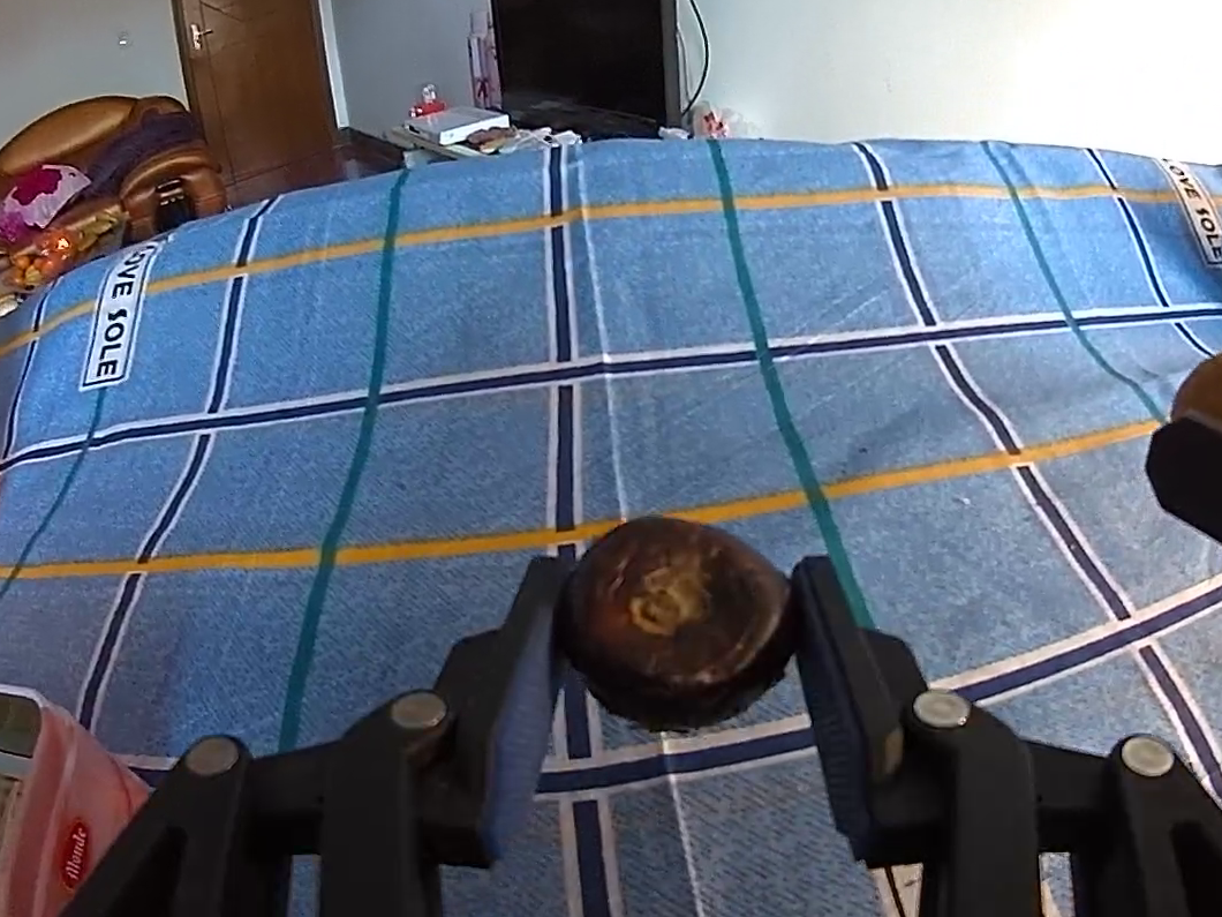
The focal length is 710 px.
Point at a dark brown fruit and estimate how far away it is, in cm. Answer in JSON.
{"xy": [677, 626], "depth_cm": 10.1}
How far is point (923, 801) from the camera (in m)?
0.067
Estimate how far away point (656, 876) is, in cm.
12.4
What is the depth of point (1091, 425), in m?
0.239
